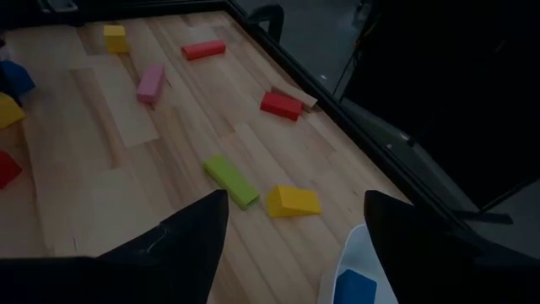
**Question:** If a pointer moved straight across the picture from right to left, would it pass the small green block at <220, 168> before the blue block at <355, 286>?
1. no
2. yes
**Answer:** 1. no

**Question:** Would sliding the small green block at <220, 168> leftward in the image start closing the horizontal gap to the blue block at <355, 286>?
1. no
2. yes
**Answer:** 1. no

